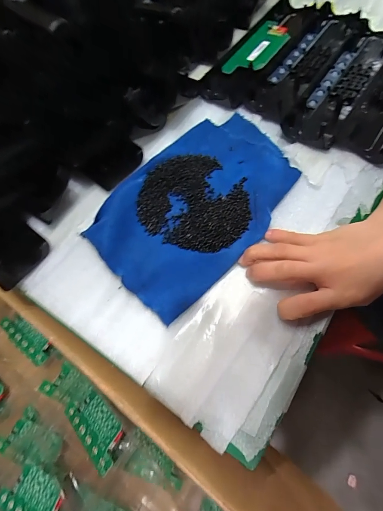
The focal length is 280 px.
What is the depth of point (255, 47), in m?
0.412
